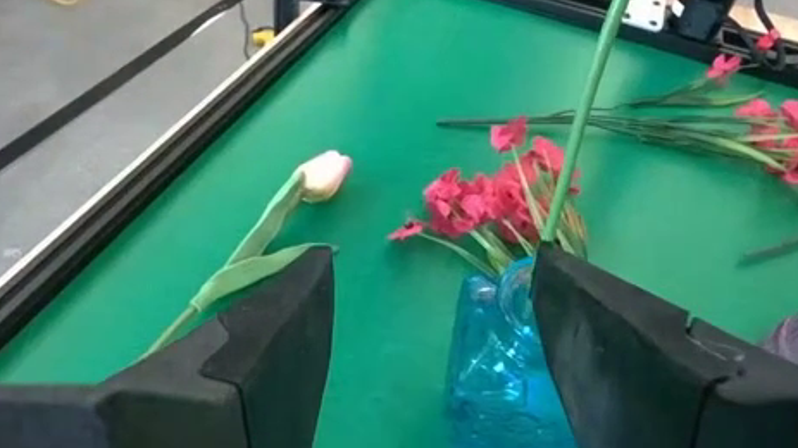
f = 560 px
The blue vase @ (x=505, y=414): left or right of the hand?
Right.
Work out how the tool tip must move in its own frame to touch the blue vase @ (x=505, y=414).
Right 41 mm, down 124 mm, forward 93 mm.
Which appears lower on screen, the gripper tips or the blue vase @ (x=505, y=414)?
The blue vase @ (x=505, y=414).
